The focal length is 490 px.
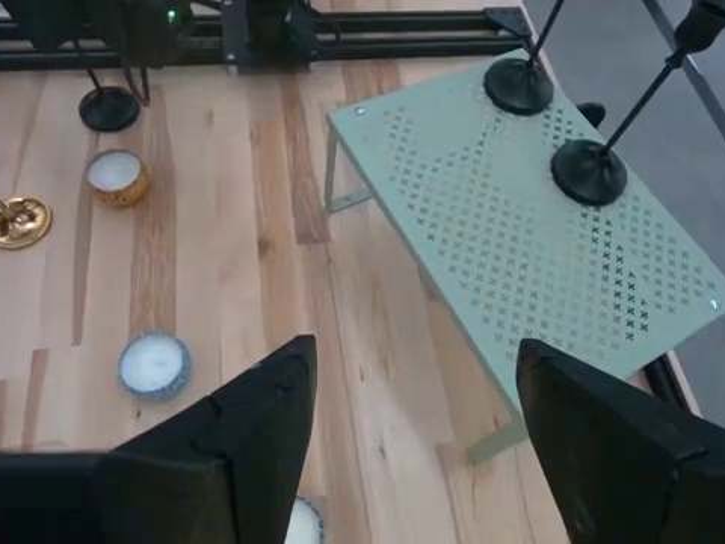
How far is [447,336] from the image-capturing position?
52.8cm

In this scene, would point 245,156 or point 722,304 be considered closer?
point 722,304

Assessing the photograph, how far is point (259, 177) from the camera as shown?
1.952ft

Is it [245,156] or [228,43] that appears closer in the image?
[245,156]

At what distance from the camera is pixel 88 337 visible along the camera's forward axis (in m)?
0.493

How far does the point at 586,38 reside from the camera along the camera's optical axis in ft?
6.812

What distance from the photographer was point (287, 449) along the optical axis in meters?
0.083

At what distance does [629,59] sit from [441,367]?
2.112 metres

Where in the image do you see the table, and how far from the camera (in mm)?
(206, 197), 576 mm

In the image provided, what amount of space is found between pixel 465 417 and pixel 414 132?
28.4 cm

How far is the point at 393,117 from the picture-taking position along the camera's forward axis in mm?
452

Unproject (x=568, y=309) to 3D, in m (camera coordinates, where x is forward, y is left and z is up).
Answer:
(0.384, -0.164, -0.029)

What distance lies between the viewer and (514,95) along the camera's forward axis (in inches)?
18.25

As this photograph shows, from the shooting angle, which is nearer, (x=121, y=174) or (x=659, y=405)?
(x=659, y=405)

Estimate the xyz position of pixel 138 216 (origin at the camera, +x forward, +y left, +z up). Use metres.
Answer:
(0.557, 0.254, 0.063)

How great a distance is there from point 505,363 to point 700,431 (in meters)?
0.305

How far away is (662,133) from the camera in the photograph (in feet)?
6.167

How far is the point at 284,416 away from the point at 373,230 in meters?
0.503
